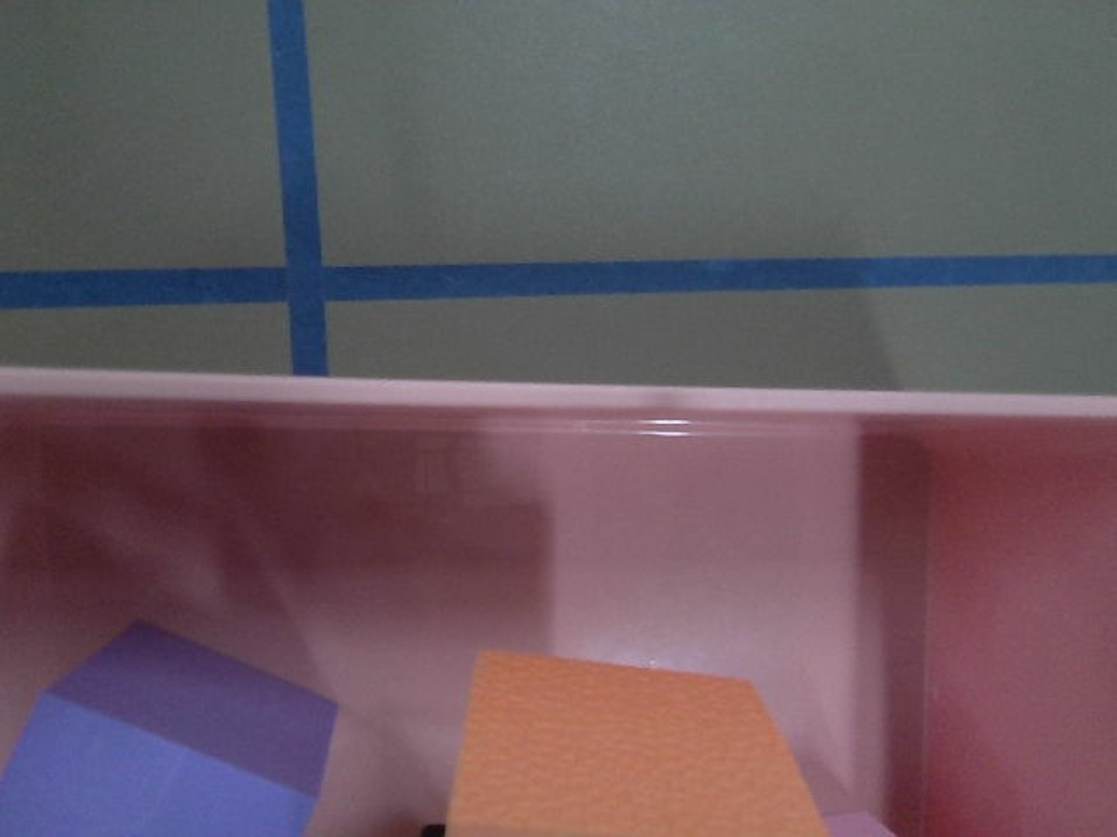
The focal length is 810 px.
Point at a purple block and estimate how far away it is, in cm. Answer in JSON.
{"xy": [157, 752], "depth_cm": 17.1}
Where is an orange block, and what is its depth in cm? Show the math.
Pixel: (629, 752)
Edge pixels: (461, 744), (786, 744)
Apparent size = 786 - 461 = 325 px
True size ~ 5.2 cm
Distance = focal length * true size / apparent size = 810 * 5.2 / 325 = 13.0 cm
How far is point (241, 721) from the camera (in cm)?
19.7
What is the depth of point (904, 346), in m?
0.272
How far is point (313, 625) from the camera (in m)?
0.235
